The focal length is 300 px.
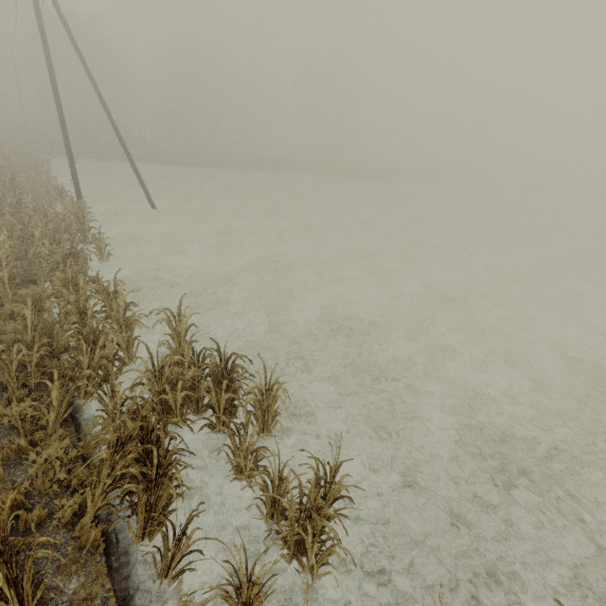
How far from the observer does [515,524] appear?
200 inches

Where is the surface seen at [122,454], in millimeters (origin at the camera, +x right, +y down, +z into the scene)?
(-2442, 2057, 4102)

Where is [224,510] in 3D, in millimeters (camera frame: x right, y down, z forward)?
(-1234, 3282, 4785)

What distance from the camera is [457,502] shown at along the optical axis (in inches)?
209

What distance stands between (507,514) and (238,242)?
49.1ft

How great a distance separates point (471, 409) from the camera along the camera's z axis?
7.32m

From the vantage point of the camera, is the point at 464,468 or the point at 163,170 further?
the point at 163,170

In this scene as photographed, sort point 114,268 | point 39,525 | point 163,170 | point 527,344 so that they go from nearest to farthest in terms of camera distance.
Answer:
point 39,525, point 527,344, point 114,268, point 163,170

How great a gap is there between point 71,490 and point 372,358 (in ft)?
22.8

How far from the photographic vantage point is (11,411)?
191 inches

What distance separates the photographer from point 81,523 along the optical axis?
414 centimetres

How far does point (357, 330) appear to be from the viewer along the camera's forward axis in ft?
32.6

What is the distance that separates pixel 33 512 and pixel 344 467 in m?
4.60

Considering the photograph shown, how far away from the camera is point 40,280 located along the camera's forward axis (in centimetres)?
957

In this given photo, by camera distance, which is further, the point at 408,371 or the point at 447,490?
the point at 408,371

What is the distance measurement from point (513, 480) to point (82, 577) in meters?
7.00

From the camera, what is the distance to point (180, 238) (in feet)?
53.0

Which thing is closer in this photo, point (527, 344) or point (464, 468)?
point (464, 468)

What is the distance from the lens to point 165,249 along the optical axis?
14.5m

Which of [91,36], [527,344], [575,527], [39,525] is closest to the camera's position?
[39,525]

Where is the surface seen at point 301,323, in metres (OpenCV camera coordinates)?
(-0.05, 0.67, 9.96)
